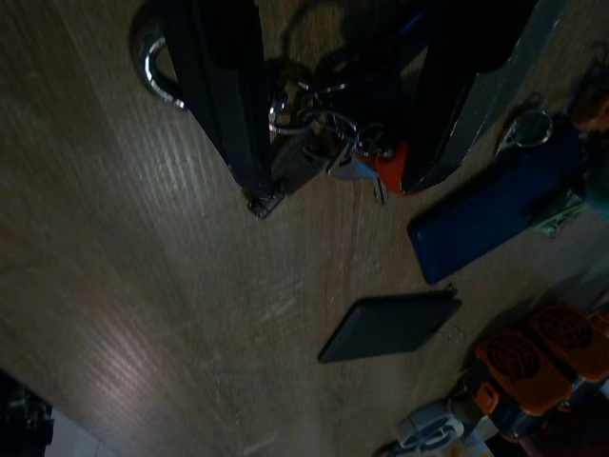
**Question:** What is the distance between the point at column 442, row 145 and the point at column 325, row 394, measured point to point in millimetres?
**Answer:** around 295 mm

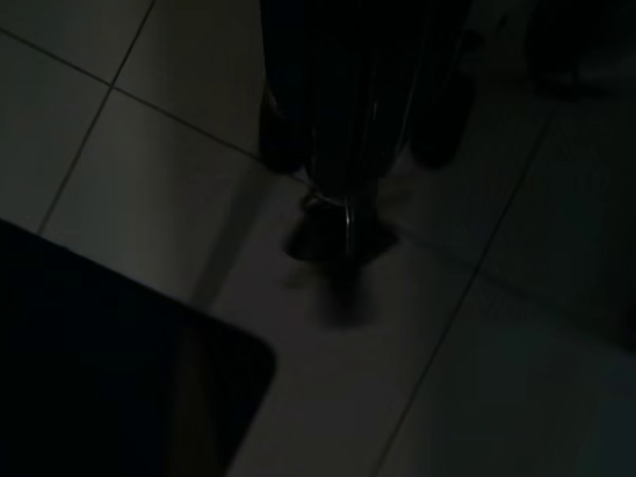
**Question:** What is the distance between the point at column 469, row 167 and the point at column 304, row 361, measured point to point in millimetres?
**Answer:** around 365 mm

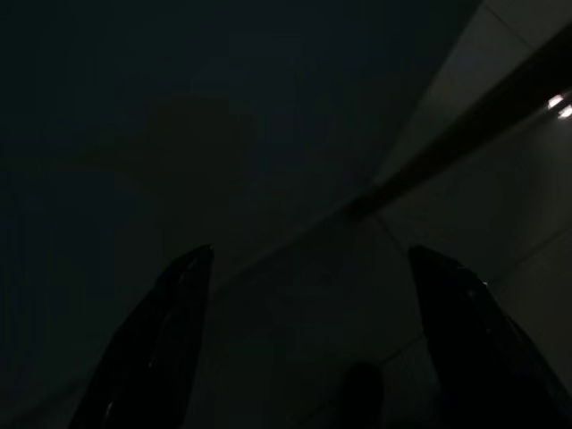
**Question:** What is the distance between the point at column 519, row 198 and the point at column 512, row 116, measured point to point in millimetres?
**Answer:** around 551 mm

